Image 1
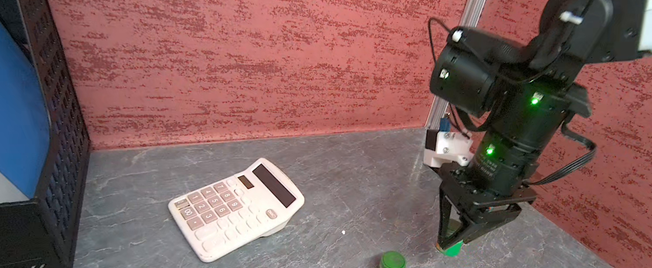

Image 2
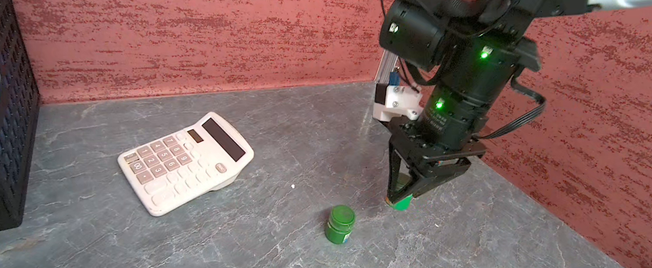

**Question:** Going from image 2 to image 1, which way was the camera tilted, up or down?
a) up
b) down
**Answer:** a) up

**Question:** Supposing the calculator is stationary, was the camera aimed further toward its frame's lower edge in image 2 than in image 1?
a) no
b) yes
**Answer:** b) yes

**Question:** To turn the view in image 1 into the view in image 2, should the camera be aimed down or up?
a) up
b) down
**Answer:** b) down

